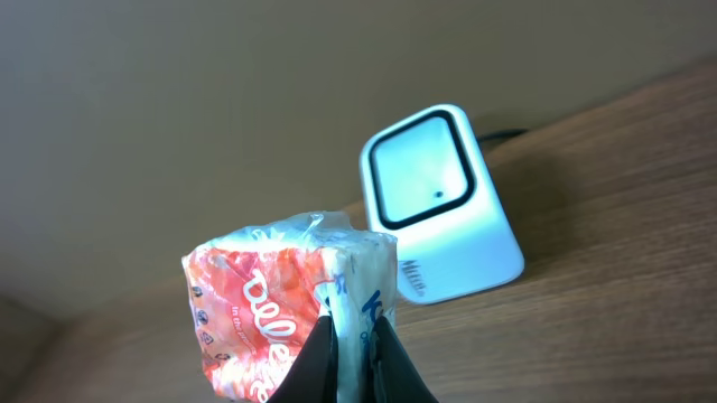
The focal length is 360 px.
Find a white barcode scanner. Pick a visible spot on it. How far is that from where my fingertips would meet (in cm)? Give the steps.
Where the fingertips would meet: at (354, 333), depth ≈ 9.5 cm
White barcode scanner: at (431, 202), depth ≈ 25.7 cm
Forward = object depth − fingertip depth = 25.7 − 9.5 = 16.2 cm
Right of the fingertips ≈ 5.4 cm
Down from the fingertips ≈ -3.4 cm
Total distance = √(forward² + right² + down²) = √(16.2² + 5.4² + (-3.4)²) = 17.4 cm
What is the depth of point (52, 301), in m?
0.66
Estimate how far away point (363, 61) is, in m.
0.32
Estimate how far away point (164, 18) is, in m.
0.31
